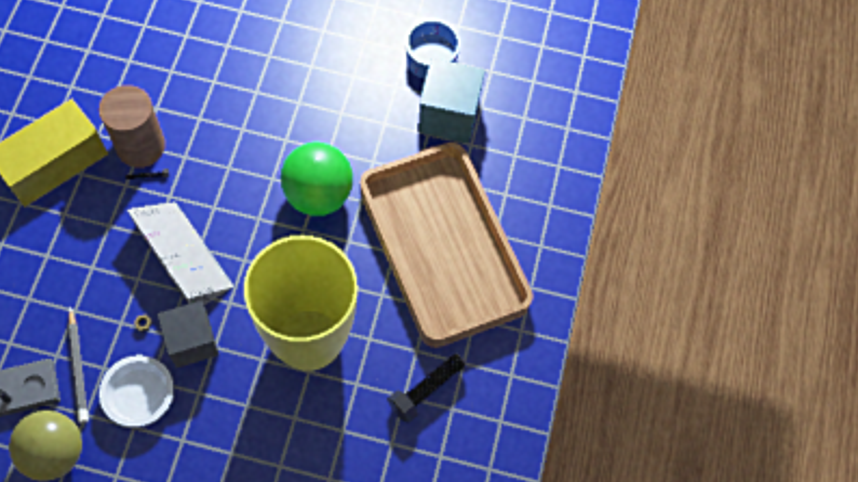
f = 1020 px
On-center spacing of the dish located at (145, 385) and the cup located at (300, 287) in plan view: 153 mm
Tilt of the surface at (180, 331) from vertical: 90°
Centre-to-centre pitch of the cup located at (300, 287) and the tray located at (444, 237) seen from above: 152 mm
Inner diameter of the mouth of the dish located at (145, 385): 52 mm
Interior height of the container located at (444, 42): 21 mm
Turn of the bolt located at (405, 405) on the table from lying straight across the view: 41°
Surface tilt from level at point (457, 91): 0°
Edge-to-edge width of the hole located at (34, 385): 19 mm
